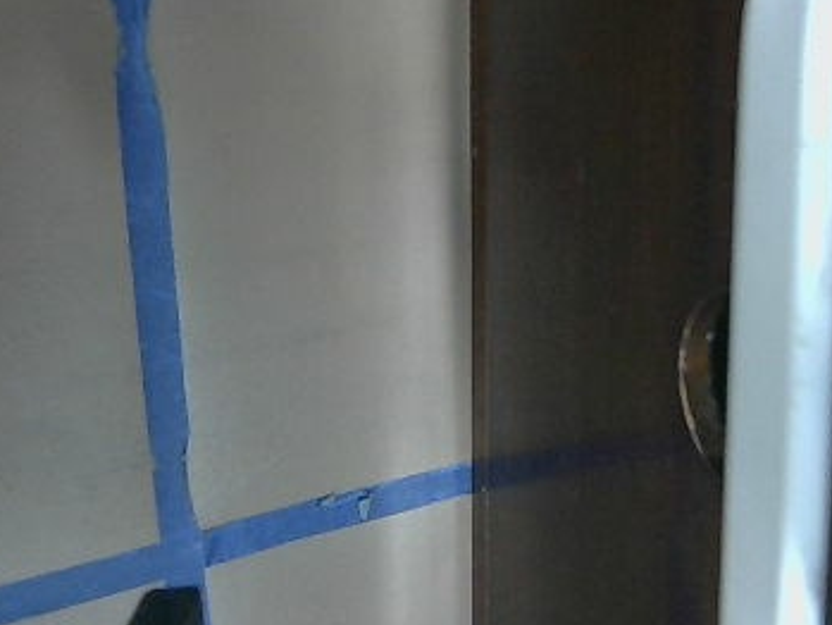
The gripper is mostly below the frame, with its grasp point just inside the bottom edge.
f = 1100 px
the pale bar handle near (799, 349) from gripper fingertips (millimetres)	53
